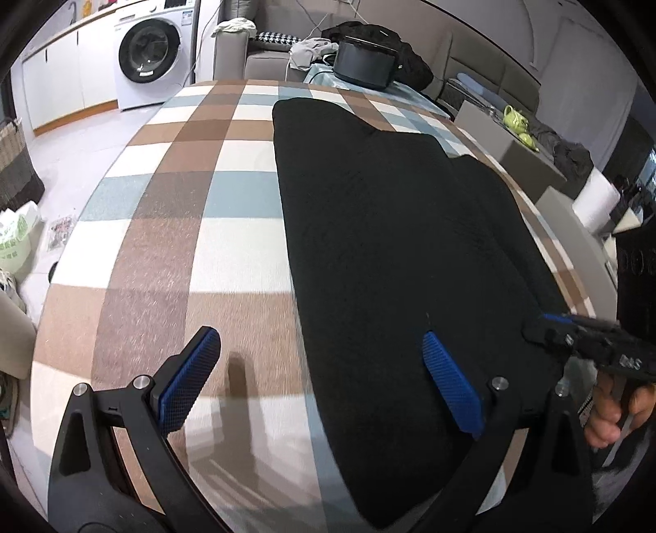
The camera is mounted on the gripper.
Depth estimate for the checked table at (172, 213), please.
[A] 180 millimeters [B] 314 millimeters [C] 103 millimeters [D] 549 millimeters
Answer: A
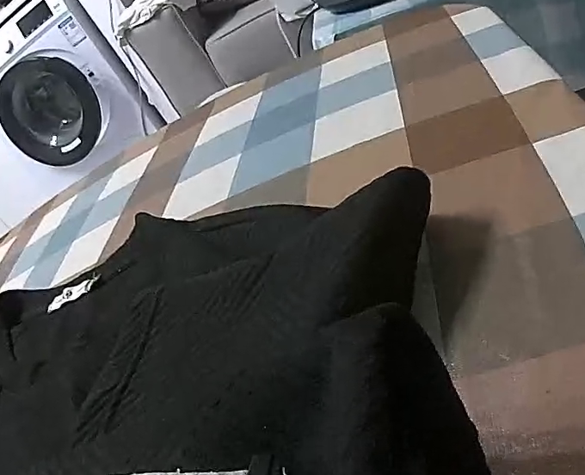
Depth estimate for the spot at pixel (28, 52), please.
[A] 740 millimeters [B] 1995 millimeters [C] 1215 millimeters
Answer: B
